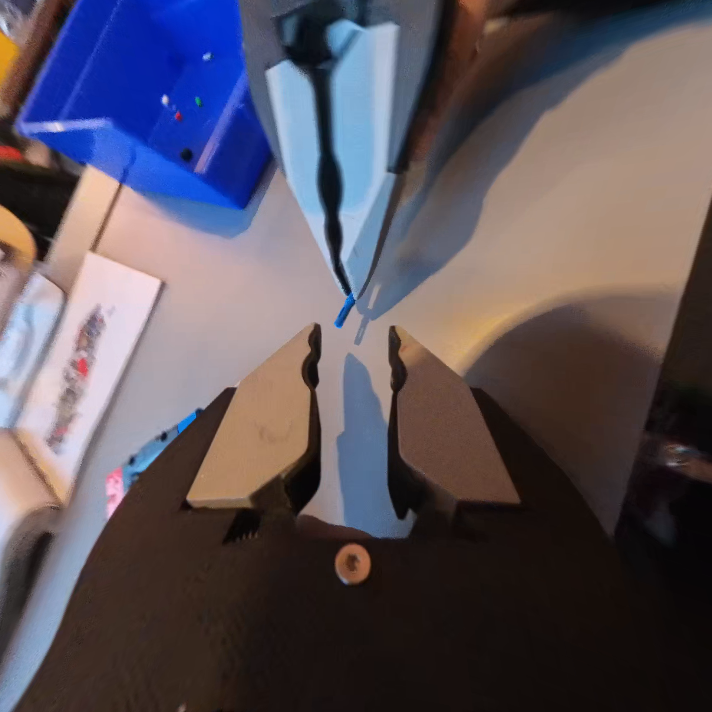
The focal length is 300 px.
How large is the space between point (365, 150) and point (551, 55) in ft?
0.49

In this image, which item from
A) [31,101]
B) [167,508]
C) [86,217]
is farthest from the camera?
[86,217]

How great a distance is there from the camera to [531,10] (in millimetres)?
173

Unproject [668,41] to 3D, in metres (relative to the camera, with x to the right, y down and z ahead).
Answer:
(0.149, -0.150, 0.143)

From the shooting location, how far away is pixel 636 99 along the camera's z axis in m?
0.14

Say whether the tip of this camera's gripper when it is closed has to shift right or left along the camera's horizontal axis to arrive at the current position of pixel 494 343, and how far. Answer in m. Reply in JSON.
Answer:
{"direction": "right", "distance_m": 0.069}

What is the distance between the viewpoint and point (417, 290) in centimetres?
17.4

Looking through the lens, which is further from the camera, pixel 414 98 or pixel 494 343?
pixel 494 343

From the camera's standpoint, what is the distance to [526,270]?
0.15m

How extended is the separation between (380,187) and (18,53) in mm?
1802

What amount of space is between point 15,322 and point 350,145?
64.2 cm

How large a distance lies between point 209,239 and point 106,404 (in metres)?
0.20

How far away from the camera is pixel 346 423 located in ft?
0.58

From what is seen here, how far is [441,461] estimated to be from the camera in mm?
71

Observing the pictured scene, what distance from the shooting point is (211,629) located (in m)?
0.04

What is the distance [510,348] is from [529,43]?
18.5cm

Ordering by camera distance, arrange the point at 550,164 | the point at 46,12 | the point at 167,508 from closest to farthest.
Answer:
the point at 167,508
the point at 550,164
the point at 46,12

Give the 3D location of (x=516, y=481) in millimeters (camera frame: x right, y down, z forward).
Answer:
(36, 28, 67)

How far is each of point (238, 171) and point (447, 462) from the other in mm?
268

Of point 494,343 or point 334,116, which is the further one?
point 494,343

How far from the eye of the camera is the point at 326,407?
185 mm

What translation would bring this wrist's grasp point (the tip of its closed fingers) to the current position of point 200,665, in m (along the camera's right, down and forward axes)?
(-0.021, 0.056, -0.112)

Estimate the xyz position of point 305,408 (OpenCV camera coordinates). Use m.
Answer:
(-0.015, 0.015, 0.086)

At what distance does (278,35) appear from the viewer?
0.12 meters

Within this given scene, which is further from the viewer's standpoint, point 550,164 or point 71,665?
point 550,164

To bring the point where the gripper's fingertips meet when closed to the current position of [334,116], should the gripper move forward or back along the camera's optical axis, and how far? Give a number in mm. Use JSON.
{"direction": "back", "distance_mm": 34}

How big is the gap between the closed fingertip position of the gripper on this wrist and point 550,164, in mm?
132
